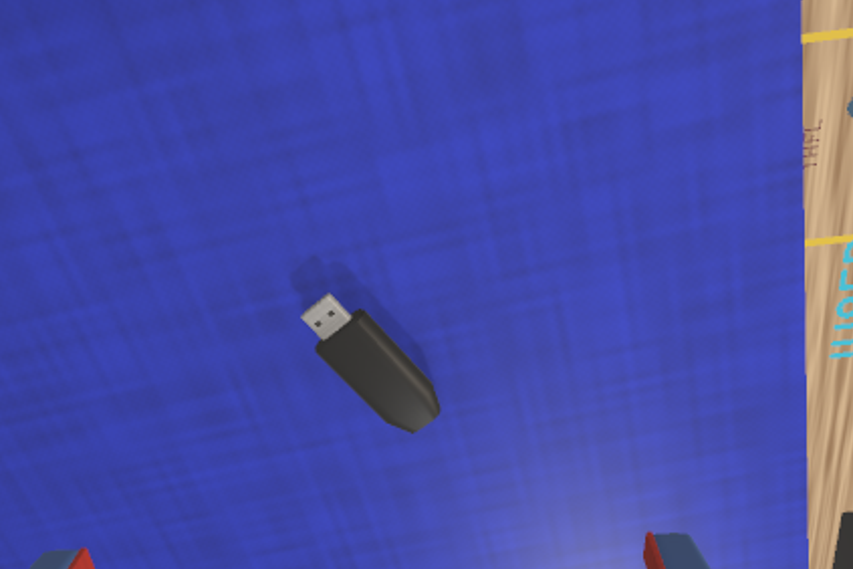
the spot at (230, 212) side relative to gripper (left/right): left
lateral correction for the spot at (843, 325): right
Cam view up-or-down from the tool axis for the spot at (414, 27): up
the spot at (414, 27) left-right offset relative to the gripper: 6mm to the right
the plug near (372, 366) depth estimate: 146mm
